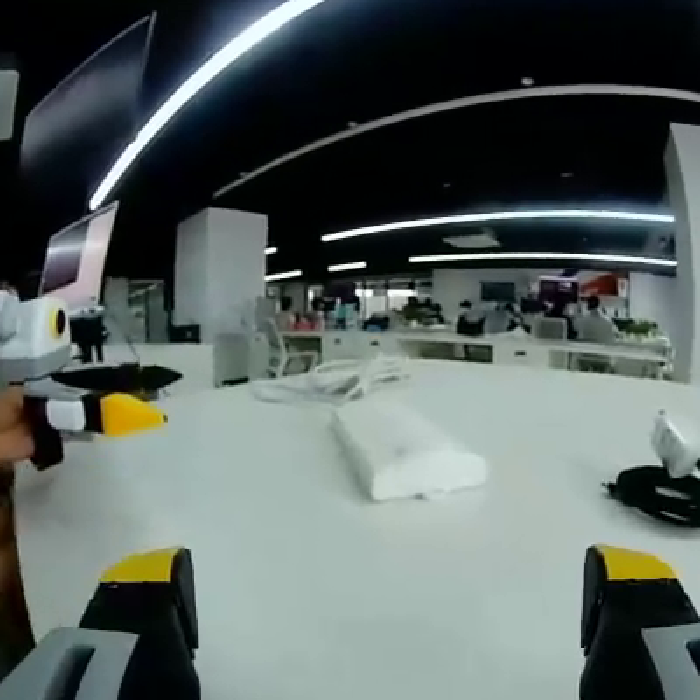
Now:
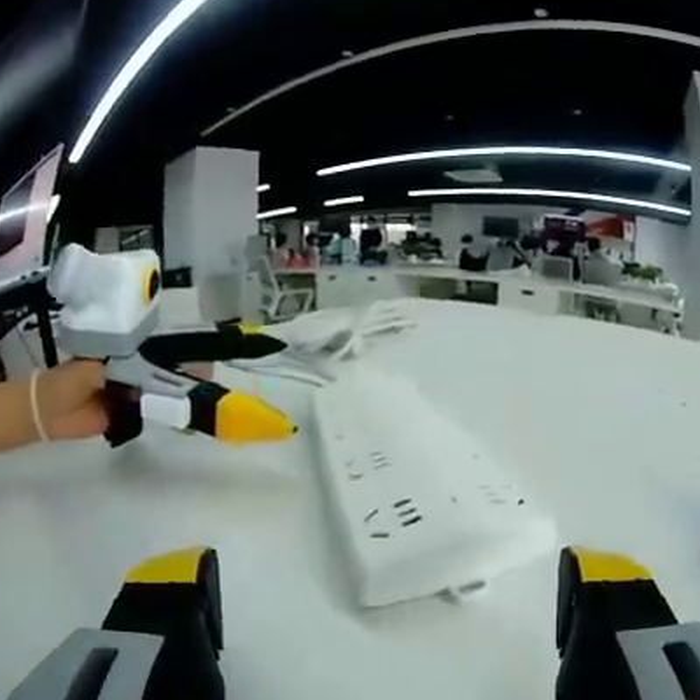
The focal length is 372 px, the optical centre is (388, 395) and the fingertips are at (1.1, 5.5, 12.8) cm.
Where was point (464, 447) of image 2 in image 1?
[453, 457]
